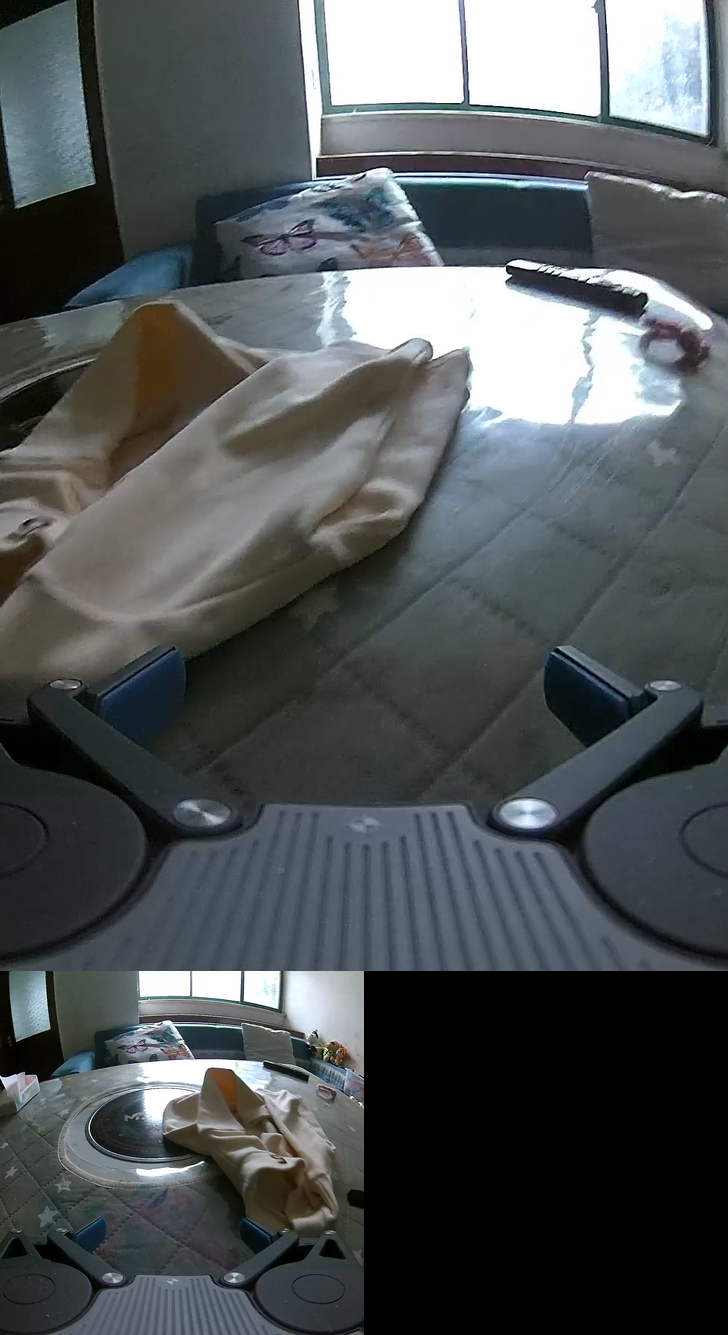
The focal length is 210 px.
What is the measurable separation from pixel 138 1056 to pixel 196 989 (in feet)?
5.476

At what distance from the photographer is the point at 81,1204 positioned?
0.189m

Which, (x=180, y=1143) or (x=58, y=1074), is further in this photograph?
(x=58, y=1074)

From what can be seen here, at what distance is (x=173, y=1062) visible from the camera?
0.601m

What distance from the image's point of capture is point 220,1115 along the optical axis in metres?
0.270

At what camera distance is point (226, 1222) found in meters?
0.180

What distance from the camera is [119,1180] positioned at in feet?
0.718

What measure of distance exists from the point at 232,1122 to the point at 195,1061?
422 millimetres

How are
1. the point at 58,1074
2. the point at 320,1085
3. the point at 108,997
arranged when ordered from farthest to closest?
the point at 108,997, the point at 58,1074, the point at 320,1085

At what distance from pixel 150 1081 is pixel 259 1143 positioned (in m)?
0.326

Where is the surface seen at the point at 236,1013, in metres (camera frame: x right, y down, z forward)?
(0.728, -1.857, 2.238)

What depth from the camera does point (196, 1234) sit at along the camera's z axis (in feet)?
0.557

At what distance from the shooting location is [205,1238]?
167 millimetres

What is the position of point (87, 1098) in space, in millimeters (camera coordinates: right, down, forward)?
(-195, -116, 393)

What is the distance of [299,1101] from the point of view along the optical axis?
1.108 ft

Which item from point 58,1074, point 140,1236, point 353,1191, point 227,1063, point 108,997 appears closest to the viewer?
point 140,1236

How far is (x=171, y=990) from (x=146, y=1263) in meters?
2.896

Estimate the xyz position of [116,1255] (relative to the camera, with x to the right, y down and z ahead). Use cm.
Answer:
(-5.4, 8.4, 15.1)

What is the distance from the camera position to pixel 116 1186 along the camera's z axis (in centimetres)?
21.2

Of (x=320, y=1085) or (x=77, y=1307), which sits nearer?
(x=77, y=1307)

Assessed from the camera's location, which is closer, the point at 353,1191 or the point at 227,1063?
the point at 353,1191

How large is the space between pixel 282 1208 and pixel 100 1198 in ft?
0.585

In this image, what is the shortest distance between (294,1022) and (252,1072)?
2.700m
